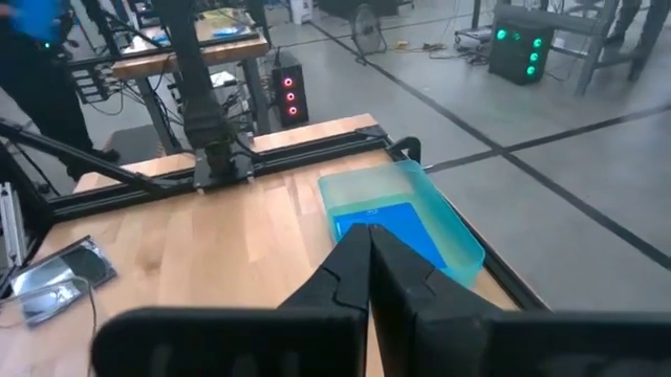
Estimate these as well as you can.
Question: Tell me if the teal tray at (445, 236) is beyond 0.9 ft from the camera.
Answer: yep

Question: Is the surface at (640, 28) nearer to the camera than the surface at (486, 181), or the other way round?
Answer: the surface at (486, 181)

Question: camera to the surface at (607, 286) distance pls
Answer: 4.6 ft

